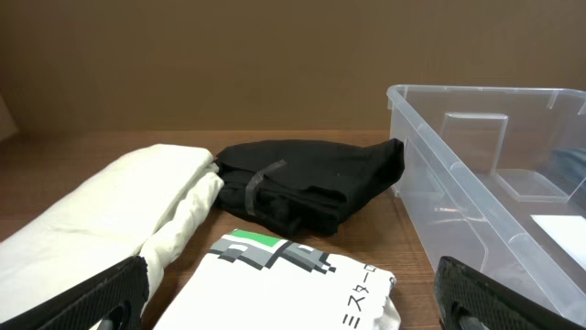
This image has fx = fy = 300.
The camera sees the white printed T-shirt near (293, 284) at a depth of 25 centimeters.
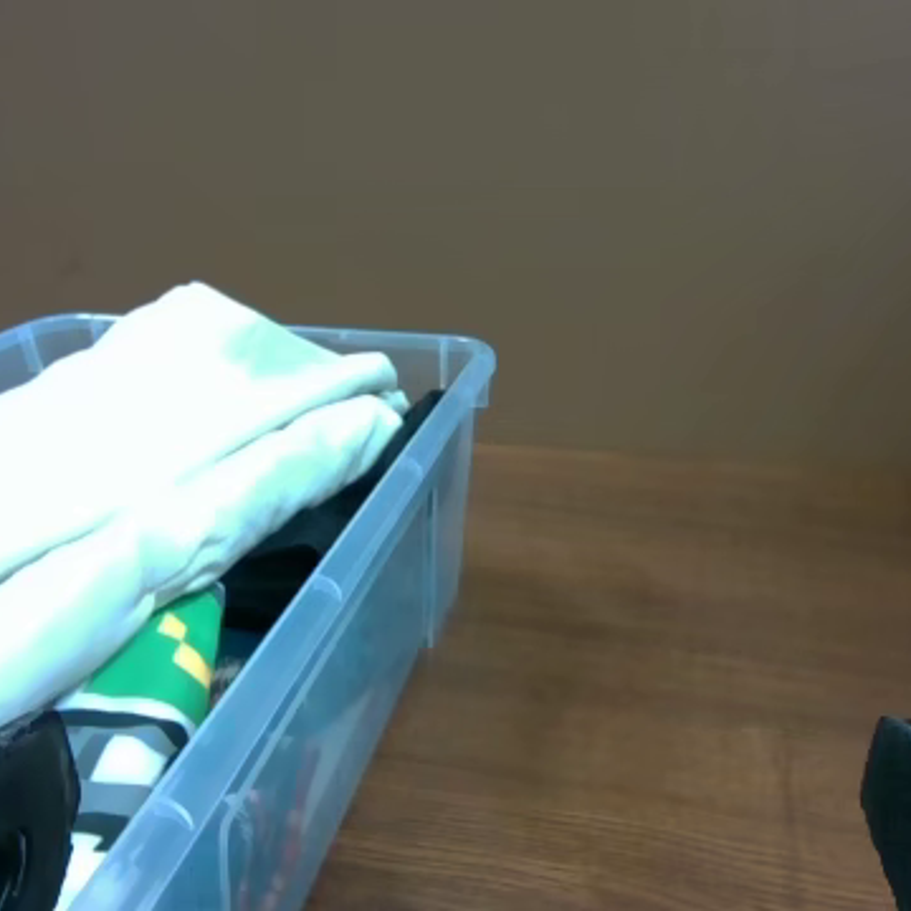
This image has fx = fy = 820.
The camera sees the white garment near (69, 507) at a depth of 28 centimeters.
